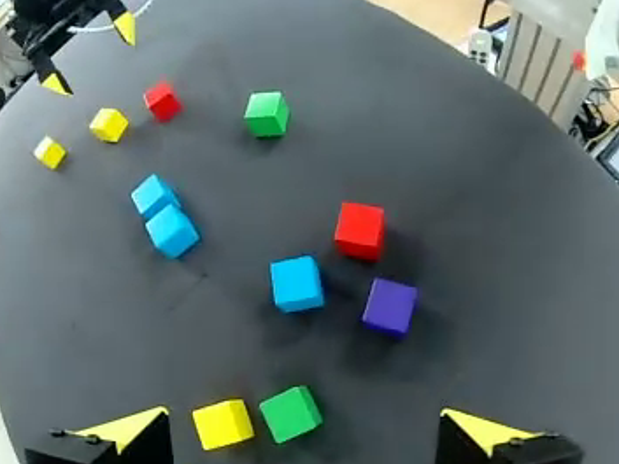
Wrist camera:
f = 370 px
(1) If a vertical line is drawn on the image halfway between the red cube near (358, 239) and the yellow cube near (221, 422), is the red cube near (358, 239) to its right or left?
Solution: right
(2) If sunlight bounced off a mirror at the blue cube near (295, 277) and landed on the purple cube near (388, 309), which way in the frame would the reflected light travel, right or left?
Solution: right
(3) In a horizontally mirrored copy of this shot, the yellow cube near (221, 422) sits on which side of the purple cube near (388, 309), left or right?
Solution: right
